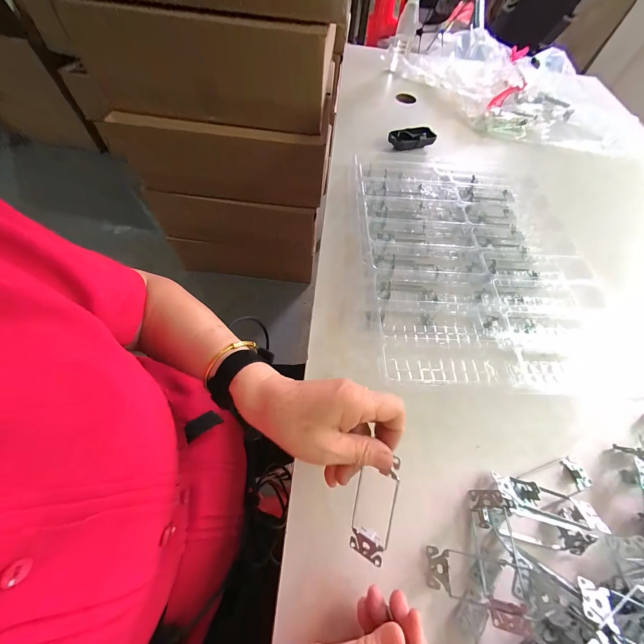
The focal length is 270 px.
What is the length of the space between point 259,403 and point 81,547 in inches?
5.15

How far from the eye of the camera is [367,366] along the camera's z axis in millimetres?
353

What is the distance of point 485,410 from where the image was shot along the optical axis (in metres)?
0.35

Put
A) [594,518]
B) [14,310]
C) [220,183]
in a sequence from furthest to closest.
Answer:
[220,183], [594,518], [14,310]

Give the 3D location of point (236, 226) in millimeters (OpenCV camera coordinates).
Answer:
(-340, -382, 1085)

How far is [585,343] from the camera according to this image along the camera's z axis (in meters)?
0.38

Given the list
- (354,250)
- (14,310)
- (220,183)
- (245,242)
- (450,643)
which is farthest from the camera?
(245,242)

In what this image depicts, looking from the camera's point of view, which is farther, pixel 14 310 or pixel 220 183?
pixel 220 183

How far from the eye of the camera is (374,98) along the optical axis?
0.79 meters

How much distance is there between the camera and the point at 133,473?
193 mm

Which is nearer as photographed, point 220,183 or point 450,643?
point 450,643

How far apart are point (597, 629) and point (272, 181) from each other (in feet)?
3.42

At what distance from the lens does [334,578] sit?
0.850 feet

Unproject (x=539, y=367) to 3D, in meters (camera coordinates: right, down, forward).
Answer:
(0.280, 0.058, 0.350)

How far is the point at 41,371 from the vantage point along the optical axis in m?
0.17

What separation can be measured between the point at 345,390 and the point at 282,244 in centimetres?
102.1

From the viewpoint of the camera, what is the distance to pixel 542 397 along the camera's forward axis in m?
0.35

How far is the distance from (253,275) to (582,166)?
45.19 inches

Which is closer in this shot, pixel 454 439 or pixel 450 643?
pixel 450 643

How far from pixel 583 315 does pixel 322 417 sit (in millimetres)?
422

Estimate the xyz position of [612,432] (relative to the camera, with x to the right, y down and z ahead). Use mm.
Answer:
(367, 139, 344)

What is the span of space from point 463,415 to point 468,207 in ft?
1.16

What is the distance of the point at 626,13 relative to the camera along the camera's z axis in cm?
148.0
